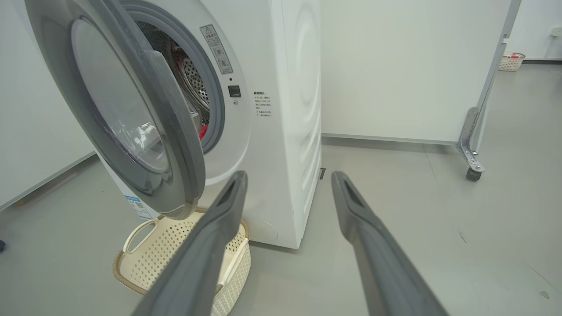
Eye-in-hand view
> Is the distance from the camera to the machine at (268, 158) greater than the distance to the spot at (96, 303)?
No.
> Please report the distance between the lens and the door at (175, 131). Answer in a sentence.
The camera is 26.1 centimeters from the door at (175, 131).
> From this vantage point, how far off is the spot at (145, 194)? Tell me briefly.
Estimated at 48.1 centimeters.
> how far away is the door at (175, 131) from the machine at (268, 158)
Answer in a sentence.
I'd say 20.4 centimeters.
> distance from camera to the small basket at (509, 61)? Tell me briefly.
Maybe 178.4 centimeters.
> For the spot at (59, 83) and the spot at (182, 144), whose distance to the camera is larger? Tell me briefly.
Farther: the spot at (59, 83)
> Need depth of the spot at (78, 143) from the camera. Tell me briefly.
Estimated at 105.2 centimeters.
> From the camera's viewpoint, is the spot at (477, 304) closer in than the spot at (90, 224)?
Yes.
